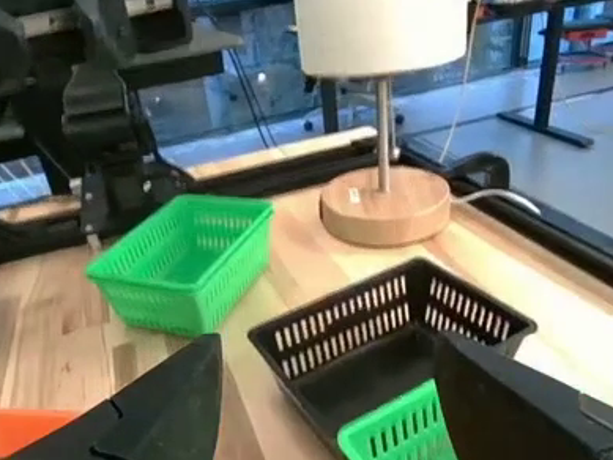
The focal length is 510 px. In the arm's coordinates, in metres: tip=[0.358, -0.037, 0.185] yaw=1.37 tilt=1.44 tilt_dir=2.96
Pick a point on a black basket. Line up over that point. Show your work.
Black basket: at (347, 348)
Going straight down, the gripper lands: below the picture
Gap right in the picture ≈ 0.014 m
Gap up in the picture ≈ 0.226 m
Picture right, in the arm's axes = (cos(yaw), sin(yaw)) = (cos(1.37), sin(1.37)) = (0.199, 0.980)
Picture up, in the arm's axes = (-sin(yaw), cos(yaw)) = (-0.980, 0.199)
Move = gap right · picture right + gap up · picture up = 0.014 · (0.199, 0.980) + 0.226 · (-0.980, 0.199) = (-0.219, 0.059) m
Target = tip + move = (0.358, -0.037) + (-0.219, 0.059) = (0.139, 0.022) m
Distance to move = √((-0.219)² + 0.059²) = 0.227 m
Lined up to begin with (within 0.02 m)? 0.227 ≥ 0.02, so no
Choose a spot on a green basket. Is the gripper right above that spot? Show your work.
Green basket: at (158, 289)
Going straight down, the gripper lands: below the picture
Gap right in the picture ≈ -0.126 m
Gap up in the picture ≈ 0.255 m
Picture right, in the arm's axes = (cos(yaw), sin(yaw)) = (cos(1.37), sin(1.37)) = (0.199, 0.980)
Picture up, in the arm's axes = (-sin(yaw), cos(yaw)) = (-0.980, 0.199)
Move = gap right · picture right + gap up · picture up = -0.126 · (0.199, 0.980) + 0.255 · (-0.980, 0.199) = (-0.275, -0.073) m
Target = tip + move = (0.358, -0.037) + (-0.275, -0.073) = (0.083, -0.110) m
Distance to move = √((-0.275)² + (-0.073)²) = 0.285 m
Lined up (within 0.02 m)? 0.285 ≥ 0.02, so no
